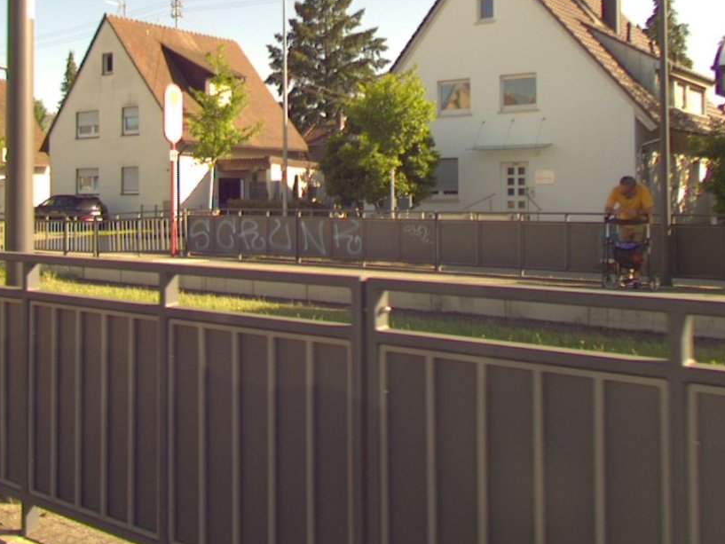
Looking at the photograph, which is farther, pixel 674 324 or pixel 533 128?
pixel 533 128

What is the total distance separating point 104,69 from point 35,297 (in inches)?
1188

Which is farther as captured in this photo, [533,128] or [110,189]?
[110,189]

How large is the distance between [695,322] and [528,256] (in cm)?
409

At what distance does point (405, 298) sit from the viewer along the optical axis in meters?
12.1

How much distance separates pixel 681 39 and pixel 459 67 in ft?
92.7

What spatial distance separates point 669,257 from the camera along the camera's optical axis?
12.9m

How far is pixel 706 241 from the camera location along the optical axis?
12.8 m

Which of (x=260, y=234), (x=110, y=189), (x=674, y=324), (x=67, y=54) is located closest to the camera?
(x=674, y=324)

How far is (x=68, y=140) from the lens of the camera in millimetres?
41218

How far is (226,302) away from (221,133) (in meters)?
14.6

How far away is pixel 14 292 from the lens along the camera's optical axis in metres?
12.9

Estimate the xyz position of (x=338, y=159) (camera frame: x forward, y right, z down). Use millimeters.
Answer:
(45252, -1243, -5575)

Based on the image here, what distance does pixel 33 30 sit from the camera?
3253 mm

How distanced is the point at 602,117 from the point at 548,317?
18.3 meters

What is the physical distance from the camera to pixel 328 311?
35.8 ft

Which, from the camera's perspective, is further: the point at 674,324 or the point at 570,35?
the point at 570,35

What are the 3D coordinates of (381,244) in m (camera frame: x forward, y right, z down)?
(15.45, 0.29, -0.46)

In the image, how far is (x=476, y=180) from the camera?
3023cm

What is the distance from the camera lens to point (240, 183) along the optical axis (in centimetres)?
3661

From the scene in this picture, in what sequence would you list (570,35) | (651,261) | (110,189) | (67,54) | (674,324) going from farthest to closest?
(67,54)
(110,189)
(570,35)
(651,261)
(674,324)

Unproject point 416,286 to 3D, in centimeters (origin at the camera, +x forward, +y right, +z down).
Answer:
(1200, 68, 17)

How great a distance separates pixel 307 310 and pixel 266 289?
2551 mm
